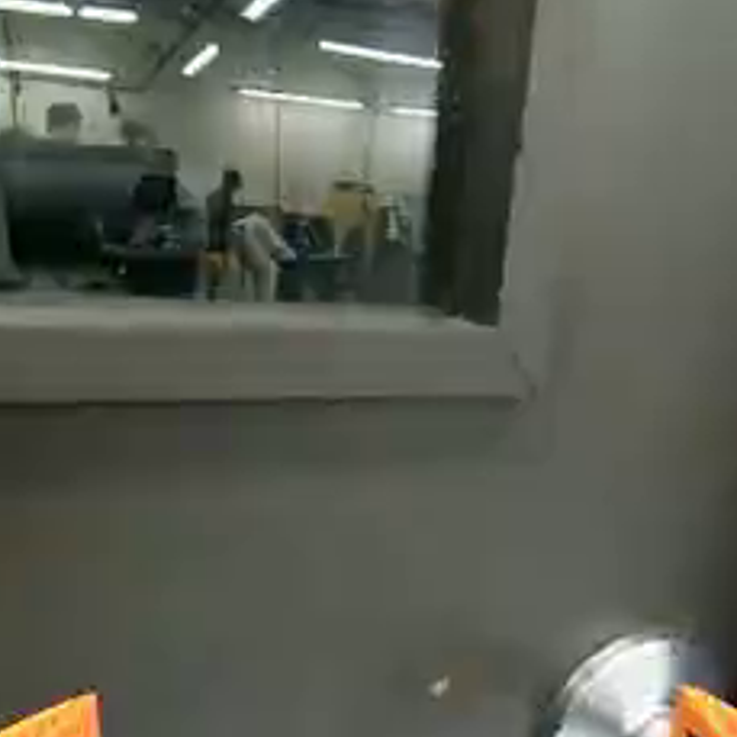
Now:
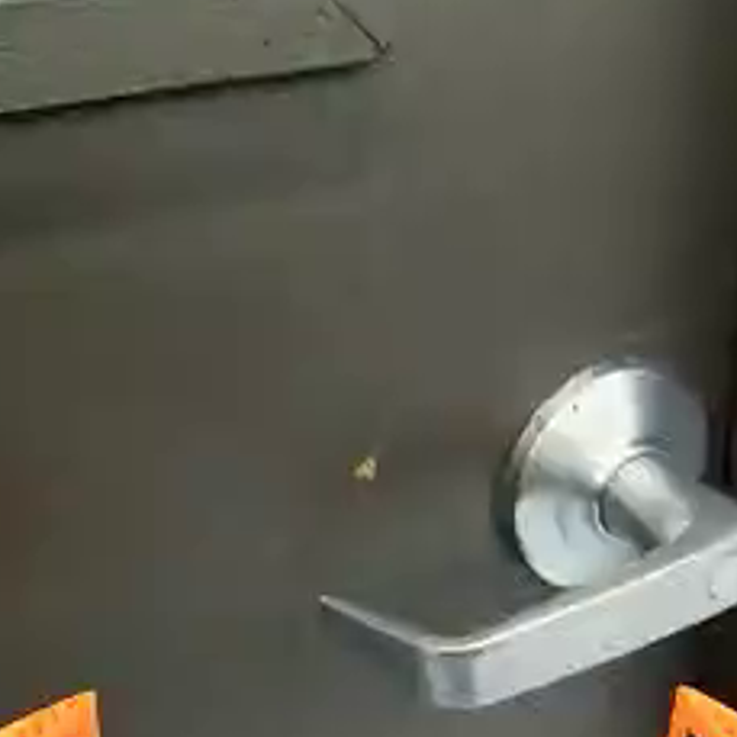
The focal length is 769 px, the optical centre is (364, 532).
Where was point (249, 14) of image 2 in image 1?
[445, 355]
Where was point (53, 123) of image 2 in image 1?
[280, 400]
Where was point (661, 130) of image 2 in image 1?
[722, 468]
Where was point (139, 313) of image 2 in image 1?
[298, 540]
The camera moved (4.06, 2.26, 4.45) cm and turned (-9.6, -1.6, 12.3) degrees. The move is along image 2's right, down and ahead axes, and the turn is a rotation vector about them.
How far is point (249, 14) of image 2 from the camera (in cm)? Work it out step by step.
Match in image 1: (445, 355)
Lens distortion: small
Without the rotation = (445, 355) rotated by (9.6, 1.6, -12.3) degrees = (416, 196)
Parallax in y = 196 - 14 = 182 px
Pixels from centre = 196 - 532 = -336 px
Depth = (focal length * move down - pixels from centre * move ahead) / parallax = (769 * 2.26 - (-336) * 4.45) / 182 = (1737.94 - (-1495.2)) / 182 = 3233.14 / 182 = 17.8 cm
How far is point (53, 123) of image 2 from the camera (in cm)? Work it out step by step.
Match in image 1: (280, 400)
Lens distortion: small
Without the rotation = (280, 400) rotated by (9.6, 1.6, -12.3) degrees = (257, 284)
Parallax in x = 257 - 53 = 204 px
Pixels from centre = 257 - 364 = -107 px
Depth = (focal length * move right - pixels from centre * move ahead) / parallax = (769 * 4.06 - (-107) * 4.45) / 204 = (3122.14 - (-476.15)) / 204 = 3598.29 / 204 = 17.6 cm
